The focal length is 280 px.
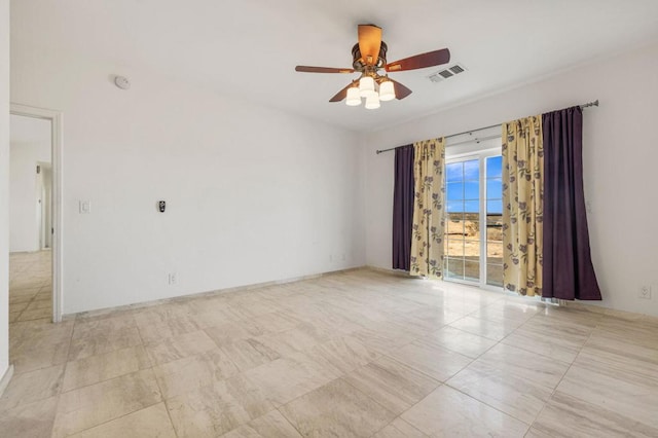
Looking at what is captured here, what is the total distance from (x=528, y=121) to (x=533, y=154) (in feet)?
1.39

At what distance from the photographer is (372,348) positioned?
7.47ft

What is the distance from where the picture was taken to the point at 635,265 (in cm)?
281

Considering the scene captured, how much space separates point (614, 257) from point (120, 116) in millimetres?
5623

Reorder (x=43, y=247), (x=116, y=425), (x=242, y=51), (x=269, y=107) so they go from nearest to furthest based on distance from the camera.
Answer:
(x=116, y=425), (x=242, y=51), (x=269, y=107), (x=43, y=247)

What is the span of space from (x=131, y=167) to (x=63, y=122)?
689 mm

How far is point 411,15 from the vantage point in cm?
230

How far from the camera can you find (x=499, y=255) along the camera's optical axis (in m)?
3.85

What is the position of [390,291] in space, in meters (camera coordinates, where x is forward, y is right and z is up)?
(3.97, 0.88, -1.04)

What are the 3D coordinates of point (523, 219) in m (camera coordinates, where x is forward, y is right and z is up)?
(3.42, 2.42, -0.01)

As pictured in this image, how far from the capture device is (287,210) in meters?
4.53

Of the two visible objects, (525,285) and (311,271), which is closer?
(525,285)

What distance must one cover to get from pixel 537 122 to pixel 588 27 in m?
1.06

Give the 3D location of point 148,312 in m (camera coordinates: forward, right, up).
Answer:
(3.11, -2.04, -1.05)

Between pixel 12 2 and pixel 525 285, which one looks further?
pixel 525 285

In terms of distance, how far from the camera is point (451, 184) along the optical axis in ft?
14.3

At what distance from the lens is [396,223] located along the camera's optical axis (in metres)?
4.89

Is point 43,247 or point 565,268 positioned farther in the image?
point 43,247

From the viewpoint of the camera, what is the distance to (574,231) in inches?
121

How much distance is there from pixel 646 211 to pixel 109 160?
567cm

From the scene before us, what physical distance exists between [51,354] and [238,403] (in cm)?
174

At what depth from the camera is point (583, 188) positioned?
3.04 metres

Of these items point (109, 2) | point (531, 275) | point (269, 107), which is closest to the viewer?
point (109, 2)
